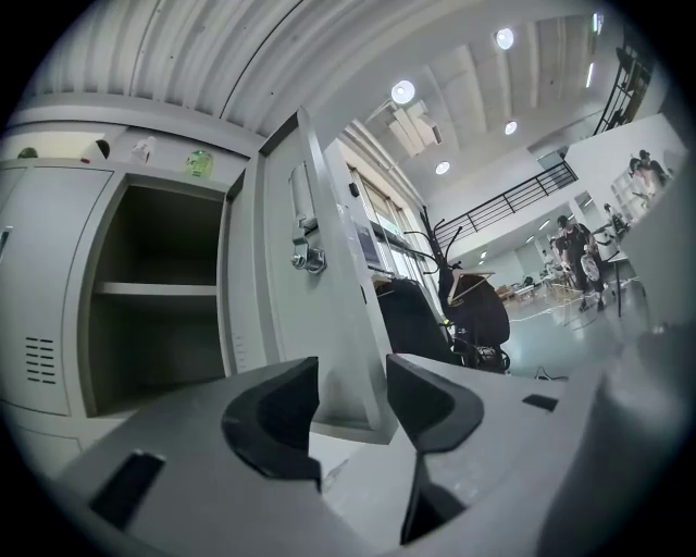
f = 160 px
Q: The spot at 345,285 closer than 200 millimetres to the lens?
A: Yes
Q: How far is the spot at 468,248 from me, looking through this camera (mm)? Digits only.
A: 4593
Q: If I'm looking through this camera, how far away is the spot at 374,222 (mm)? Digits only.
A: 2867
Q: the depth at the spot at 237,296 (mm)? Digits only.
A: 221
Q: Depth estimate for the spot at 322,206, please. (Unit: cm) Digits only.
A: 11.9
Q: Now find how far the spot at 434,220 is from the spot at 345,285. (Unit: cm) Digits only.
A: 646.7
